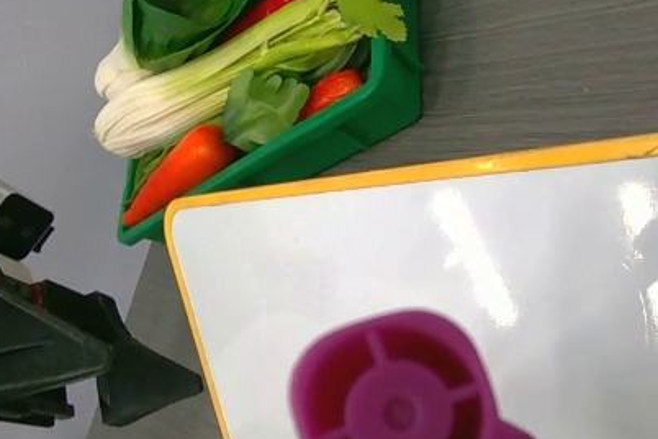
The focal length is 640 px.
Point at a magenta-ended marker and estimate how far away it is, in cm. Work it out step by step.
Pixel: (403, 431)
Edges: (297, 427), (495, 402)
Span in pixels = sqrt((495 - 297)^2 + (427 - 402)^2) = 200 px
Actual span ≈ 2.0 cm
Depth = focal length * actual span / span in pixels = 640 * 2.0 / 200 = 6.4 cm
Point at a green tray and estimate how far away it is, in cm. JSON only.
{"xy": [378, 110], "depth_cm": 46.5}
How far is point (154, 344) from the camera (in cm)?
66.7
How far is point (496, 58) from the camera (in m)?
0.45
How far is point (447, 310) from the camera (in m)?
0.23
